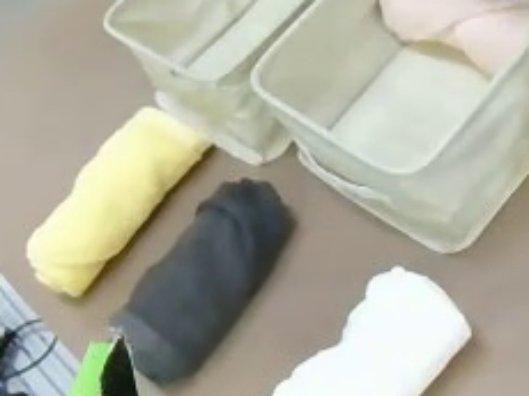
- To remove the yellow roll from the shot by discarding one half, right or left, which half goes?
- Left.
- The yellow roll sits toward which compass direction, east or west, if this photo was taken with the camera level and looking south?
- East.
